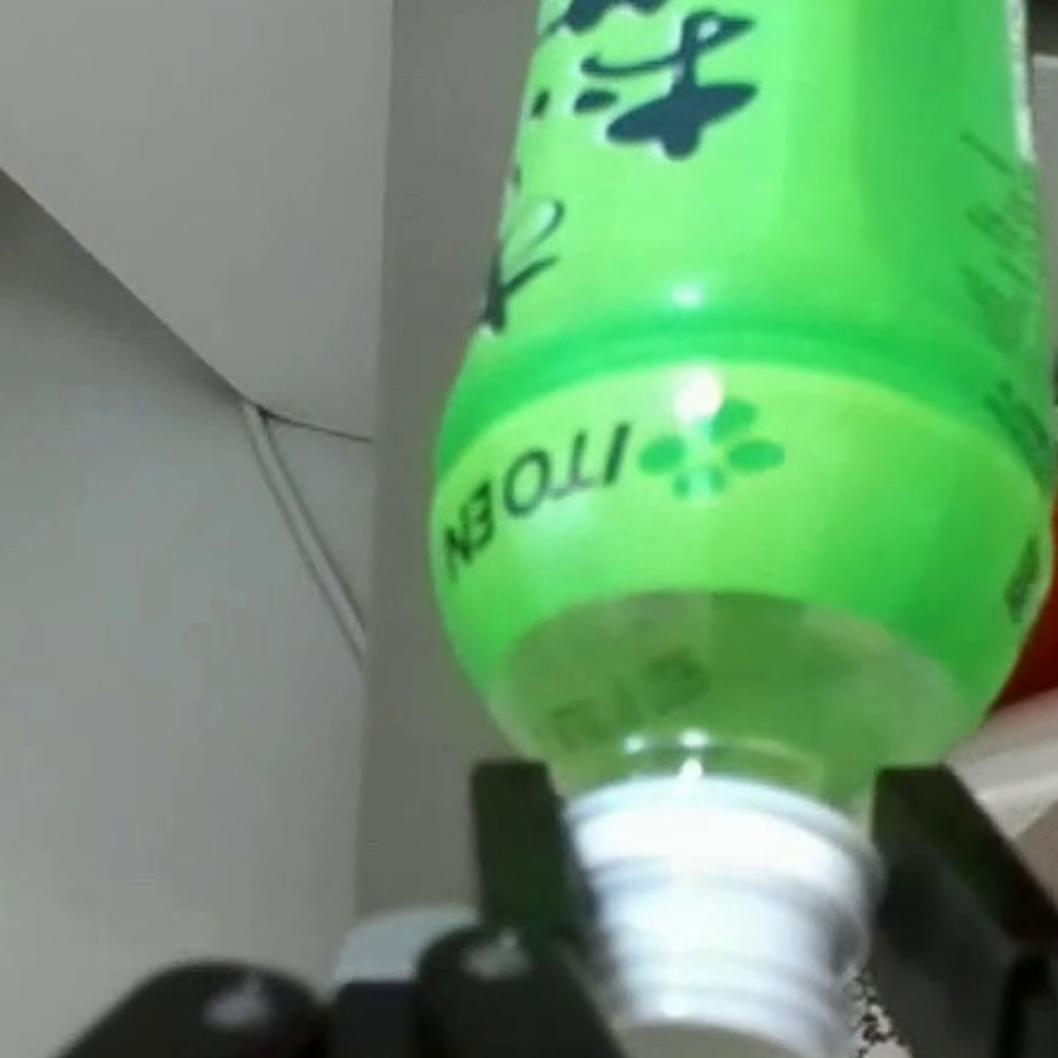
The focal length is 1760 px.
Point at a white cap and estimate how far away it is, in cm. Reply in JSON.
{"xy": [738, 874], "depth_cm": 15.6}
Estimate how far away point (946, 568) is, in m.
0.167
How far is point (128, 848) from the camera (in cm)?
78.4
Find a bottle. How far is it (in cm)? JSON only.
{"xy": [748, 467], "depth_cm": 16.5}
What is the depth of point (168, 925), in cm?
77.3
